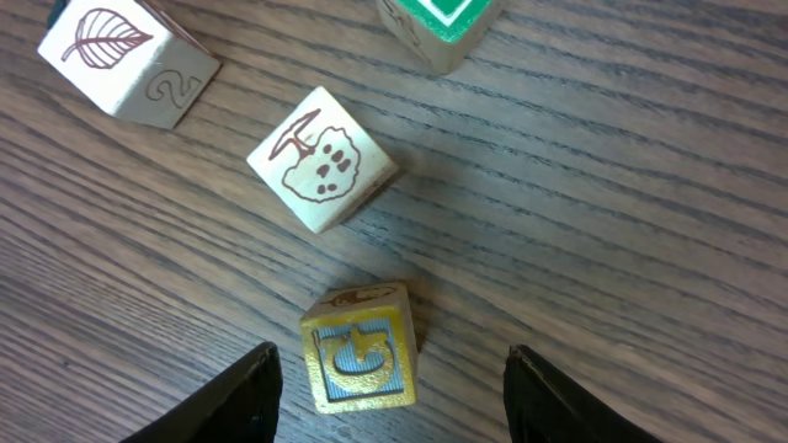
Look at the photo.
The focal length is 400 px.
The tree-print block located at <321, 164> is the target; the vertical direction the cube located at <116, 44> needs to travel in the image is down.
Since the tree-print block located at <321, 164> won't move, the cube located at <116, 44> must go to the right in the image to meet it.
